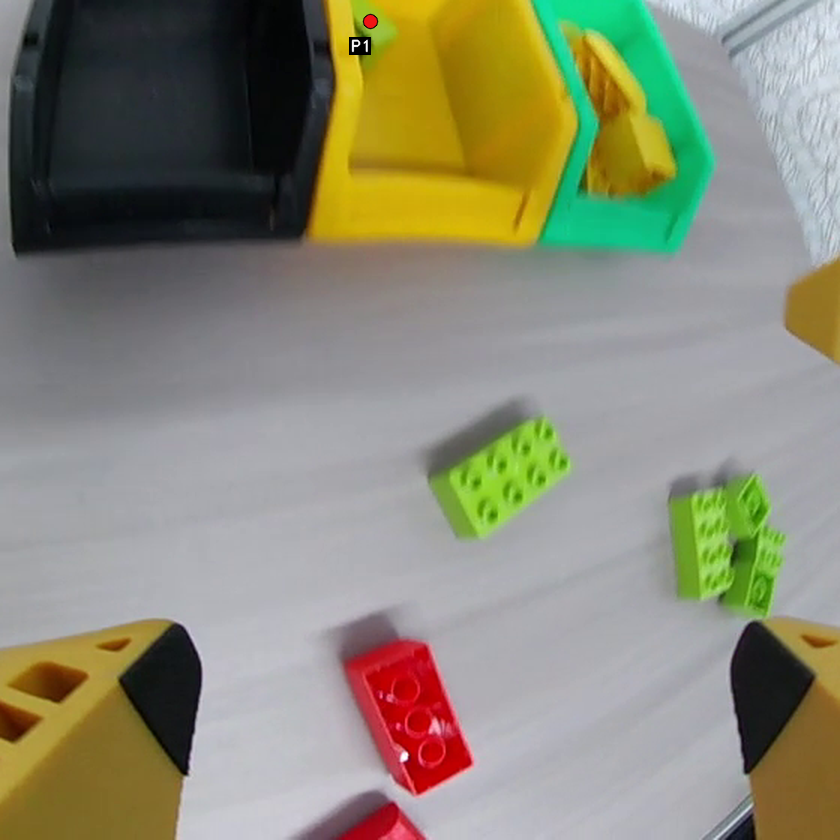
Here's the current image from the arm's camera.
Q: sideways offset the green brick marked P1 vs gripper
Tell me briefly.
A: 1.5 inches left.
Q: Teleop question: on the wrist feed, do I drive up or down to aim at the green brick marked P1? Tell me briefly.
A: The gripper should go up.
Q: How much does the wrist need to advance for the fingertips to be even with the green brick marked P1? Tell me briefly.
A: 10.9 inches or so.
